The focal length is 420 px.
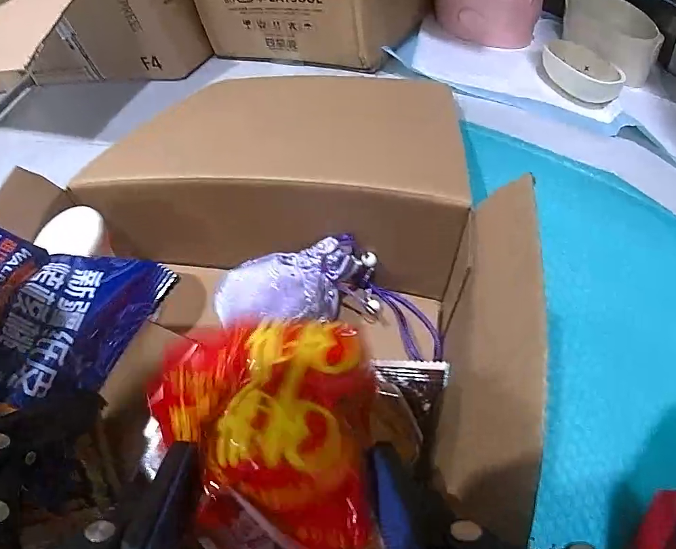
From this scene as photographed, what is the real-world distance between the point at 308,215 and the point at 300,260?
0.023 m

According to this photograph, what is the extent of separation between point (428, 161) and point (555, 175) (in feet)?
0.533

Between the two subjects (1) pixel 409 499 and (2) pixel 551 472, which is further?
(2) pixel 551 472

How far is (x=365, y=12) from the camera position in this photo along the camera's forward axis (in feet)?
1.134

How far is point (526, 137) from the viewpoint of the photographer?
343 mm

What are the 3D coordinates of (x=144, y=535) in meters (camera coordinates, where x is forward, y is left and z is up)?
(0.063, 0.037, -0.050)

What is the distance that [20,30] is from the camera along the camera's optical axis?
29.1cm

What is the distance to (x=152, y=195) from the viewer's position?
0.213 m

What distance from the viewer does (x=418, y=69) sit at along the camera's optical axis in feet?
1.327

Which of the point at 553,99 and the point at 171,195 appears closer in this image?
the point at 171,195

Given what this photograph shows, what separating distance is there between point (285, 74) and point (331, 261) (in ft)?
1.017

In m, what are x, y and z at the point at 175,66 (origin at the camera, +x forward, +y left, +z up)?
(0.432, 0.183, 0.259)

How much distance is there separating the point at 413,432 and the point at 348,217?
0.104 metres

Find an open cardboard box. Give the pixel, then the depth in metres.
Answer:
(270, 212), 0.211 metres

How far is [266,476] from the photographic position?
110mm

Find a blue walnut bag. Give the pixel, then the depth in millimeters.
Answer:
(12, 334), 118 millimeters

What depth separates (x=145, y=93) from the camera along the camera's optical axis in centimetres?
44.7

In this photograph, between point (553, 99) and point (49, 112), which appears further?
point (49, 112)

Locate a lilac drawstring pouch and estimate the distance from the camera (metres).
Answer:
(283,287), 0.195 metres

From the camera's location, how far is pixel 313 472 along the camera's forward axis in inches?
4.42

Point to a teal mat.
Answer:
[656, 314]
